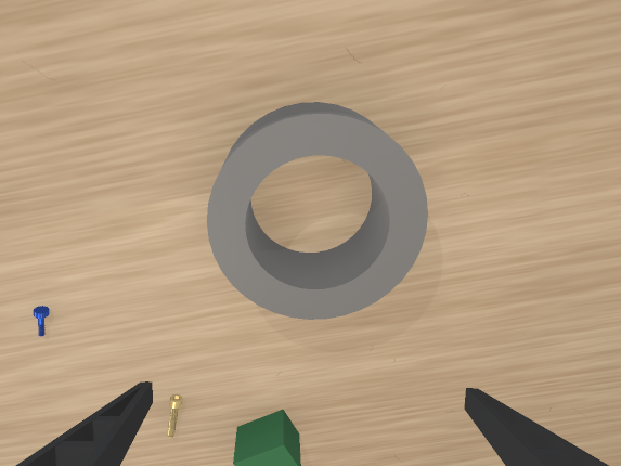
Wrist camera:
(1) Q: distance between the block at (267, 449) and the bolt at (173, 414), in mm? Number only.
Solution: 76
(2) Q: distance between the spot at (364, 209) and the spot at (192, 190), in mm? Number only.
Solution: 109
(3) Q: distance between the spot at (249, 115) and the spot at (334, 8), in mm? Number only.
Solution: 72
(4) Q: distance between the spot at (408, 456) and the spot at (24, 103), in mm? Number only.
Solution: 380
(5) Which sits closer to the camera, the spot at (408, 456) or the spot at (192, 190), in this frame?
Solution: spot at (192, 190)
